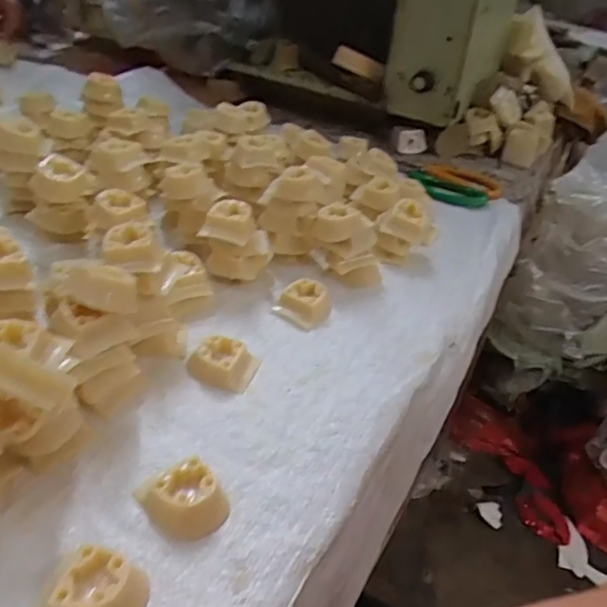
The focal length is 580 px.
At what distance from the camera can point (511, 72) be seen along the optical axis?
2.766 ft

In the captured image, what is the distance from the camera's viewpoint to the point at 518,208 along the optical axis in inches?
27.19

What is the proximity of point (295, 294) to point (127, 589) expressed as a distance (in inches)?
9.92

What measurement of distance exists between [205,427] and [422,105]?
559 mm

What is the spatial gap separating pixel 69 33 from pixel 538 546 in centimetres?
133.6

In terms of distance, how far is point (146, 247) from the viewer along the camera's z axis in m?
0.377

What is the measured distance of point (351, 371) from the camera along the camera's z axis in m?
0.415

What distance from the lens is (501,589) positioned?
106.7cm

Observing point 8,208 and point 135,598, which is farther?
point 8,208

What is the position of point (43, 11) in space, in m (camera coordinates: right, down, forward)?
(-0.566, -0.637, 1.273)

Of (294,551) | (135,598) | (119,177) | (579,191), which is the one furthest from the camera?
(579,191)

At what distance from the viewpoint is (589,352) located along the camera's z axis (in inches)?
46.71

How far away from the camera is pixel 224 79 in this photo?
876 mm

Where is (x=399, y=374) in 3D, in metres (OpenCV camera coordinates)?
(0.068, 0.051, 0.415)

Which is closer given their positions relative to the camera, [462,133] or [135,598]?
[135,598]

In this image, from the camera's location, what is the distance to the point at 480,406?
127.8 cm

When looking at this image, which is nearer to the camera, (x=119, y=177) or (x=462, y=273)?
(x=119, y=177)

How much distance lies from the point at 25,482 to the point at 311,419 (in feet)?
0.543

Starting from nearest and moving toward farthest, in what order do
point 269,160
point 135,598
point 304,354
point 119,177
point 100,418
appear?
point 135,598 < point 100,418 < point 304,354 < point 119,177 < point 269,160

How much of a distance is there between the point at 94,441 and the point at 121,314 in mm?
76

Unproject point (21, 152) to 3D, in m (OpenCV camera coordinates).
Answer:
(-0.246, -0.132, 0.511)

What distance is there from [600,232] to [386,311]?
85.2 cm

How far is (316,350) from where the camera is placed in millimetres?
426
